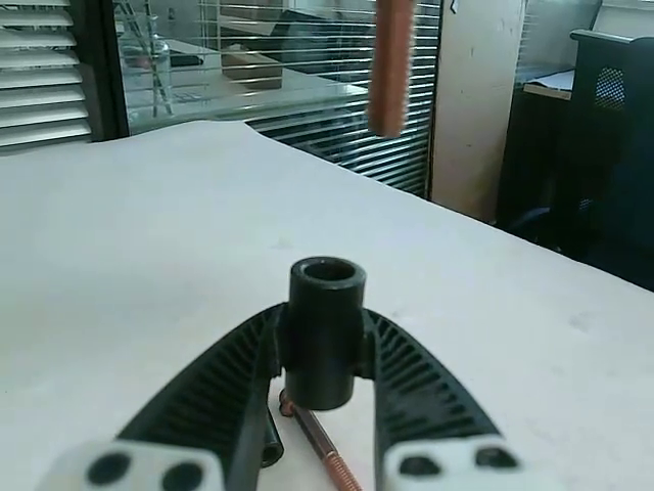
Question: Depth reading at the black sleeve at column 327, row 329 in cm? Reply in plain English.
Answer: It's 12.0 centimetres away.

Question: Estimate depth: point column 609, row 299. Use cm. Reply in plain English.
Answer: That's 41.1 centimetres.

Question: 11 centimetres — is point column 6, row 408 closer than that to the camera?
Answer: Nope

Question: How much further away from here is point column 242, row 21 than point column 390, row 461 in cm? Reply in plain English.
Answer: Just about 80.3 centimetres.

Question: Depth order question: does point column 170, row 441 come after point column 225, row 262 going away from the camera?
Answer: Nope

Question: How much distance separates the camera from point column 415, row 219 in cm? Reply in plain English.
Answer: It's about 52.3 centimetres away.

